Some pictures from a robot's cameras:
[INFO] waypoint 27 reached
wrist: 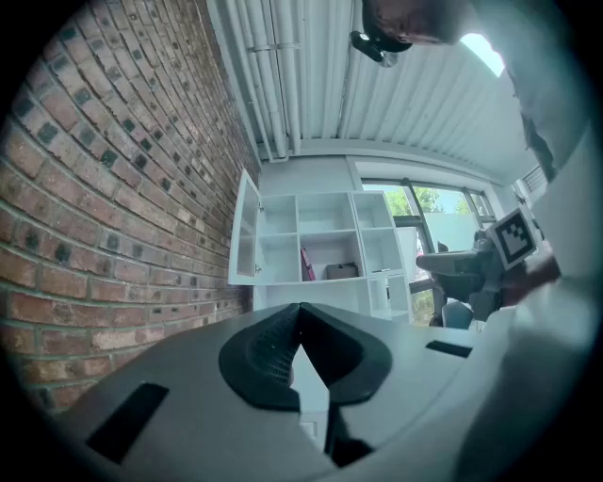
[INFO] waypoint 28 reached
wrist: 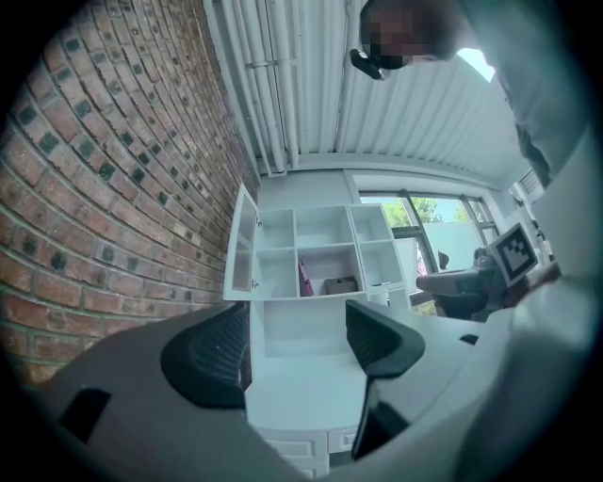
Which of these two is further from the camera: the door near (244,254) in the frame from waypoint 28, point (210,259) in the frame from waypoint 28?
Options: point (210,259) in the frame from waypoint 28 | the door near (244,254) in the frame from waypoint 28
the door near (244,254) in the frame from waypoint 28
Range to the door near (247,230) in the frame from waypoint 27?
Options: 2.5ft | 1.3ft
2.5ft
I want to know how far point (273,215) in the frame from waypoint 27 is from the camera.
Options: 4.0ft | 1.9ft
4.0ft
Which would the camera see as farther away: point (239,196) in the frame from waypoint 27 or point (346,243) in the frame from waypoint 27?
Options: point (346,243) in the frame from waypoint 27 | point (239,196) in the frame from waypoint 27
point (346,243) in the frame from waypoint 27
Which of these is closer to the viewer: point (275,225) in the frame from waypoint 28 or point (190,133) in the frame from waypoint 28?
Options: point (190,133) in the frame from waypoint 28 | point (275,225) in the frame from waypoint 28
point (190,133) in the frame from waypoint 28
